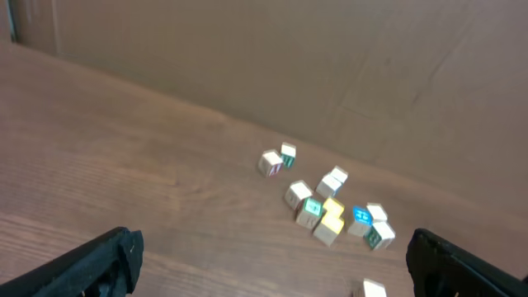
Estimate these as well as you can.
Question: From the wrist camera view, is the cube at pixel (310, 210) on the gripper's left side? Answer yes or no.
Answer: No.

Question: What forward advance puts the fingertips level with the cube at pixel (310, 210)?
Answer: 25.4 cm.

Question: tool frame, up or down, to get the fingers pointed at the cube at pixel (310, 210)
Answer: Down.

